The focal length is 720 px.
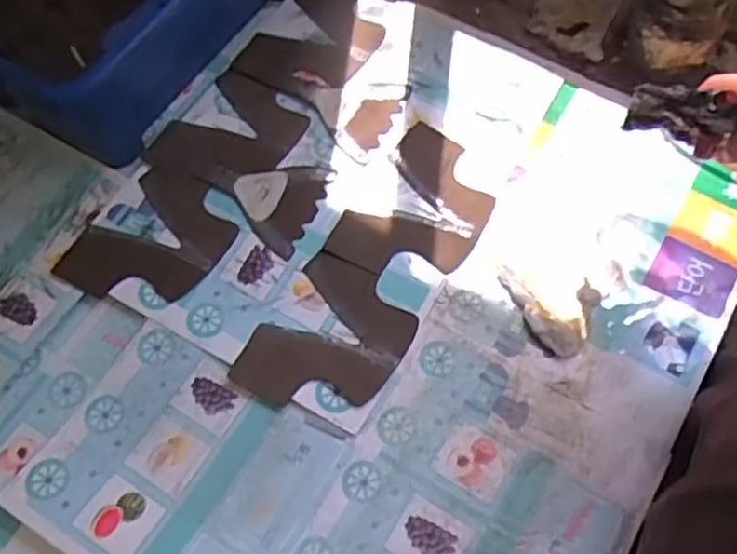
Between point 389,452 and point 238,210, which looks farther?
point 238,210

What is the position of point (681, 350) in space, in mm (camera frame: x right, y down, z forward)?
(321, 75, 732)

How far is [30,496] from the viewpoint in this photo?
68.7 cm

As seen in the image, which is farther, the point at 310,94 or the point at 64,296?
the point at 310,94

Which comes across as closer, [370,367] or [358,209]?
[370,367]

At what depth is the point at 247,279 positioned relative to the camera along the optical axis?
0.79 metres

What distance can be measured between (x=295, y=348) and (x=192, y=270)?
14.9cm

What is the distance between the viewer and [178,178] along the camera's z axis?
2.751 ft

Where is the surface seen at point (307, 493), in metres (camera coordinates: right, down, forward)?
(-0.059, 0.208, 0.691)

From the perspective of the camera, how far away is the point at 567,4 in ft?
2.93

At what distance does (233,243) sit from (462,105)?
319 millimetres

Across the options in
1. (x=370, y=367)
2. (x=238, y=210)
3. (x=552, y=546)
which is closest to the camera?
(x=552, y=546)

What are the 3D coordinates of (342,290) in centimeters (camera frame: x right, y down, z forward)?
(-2.8, 1.5, 77.2)

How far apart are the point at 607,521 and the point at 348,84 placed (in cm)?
56.5

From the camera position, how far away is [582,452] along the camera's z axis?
2.287 feet

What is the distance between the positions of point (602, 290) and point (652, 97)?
0.791 feet

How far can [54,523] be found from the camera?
67.2 cm

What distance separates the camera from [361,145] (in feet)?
2.78

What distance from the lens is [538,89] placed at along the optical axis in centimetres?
86.7

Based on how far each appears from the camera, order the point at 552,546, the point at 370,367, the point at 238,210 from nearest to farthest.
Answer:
the point at 552,546
the point at 370,367
the point at 238,210

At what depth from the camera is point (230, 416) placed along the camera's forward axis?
72.3 cm

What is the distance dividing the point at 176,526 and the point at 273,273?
0.28 m

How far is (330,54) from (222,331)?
15.13 inches
